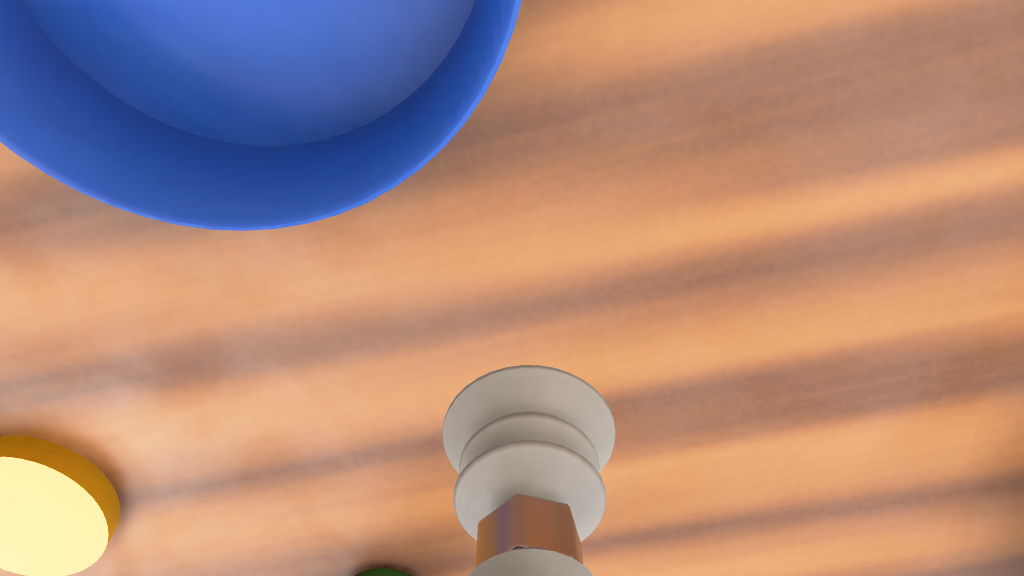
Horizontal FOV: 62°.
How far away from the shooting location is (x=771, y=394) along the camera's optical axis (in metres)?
0.213

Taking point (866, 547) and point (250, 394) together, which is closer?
point (250, 394)

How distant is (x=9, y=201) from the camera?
188mm

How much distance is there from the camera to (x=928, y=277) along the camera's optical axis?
19.6 cm

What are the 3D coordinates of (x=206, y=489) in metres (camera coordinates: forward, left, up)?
(0.231, 0.083, -0.055)

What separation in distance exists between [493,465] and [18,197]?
0.140 meters

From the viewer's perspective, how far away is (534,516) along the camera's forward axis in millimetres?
101

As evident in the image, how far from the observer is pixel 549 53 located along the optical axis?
0.559 feet

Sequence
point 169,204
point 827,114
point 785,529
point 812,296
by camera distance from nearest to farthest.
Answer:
point 169,204 → point 827,114 → point 812,296 → point 785,529

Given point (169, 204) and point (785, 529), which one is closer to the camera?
point (169, 204)

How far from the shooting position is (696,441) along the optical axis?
0.724ft

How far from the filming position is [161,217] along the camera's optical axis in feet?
0.496

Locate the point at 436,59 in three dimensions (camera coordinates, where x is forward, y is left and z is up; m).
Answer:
(0.162, 0.014, 0.044)

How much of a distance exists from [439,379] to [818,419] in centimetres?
9.7

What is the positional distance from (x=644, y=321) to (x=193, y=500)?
5.21 inches

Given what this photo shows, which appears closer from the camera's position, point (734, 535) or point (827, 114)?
point (827, 114)

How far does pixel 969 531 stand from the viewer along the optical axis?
0.236 m

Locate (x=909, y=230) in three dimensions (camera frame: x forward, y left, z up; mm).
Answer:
(190, -89, 13)

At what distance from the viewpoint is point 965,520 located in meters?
0.234

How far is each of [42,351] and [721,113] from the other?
6.68 inches

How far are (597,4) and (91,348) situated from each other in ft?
0.474

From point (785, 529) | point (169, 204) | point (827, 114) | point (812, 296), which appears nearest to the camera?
point (169, 204)

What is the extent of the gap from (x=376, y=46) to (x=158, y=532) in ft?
0.515
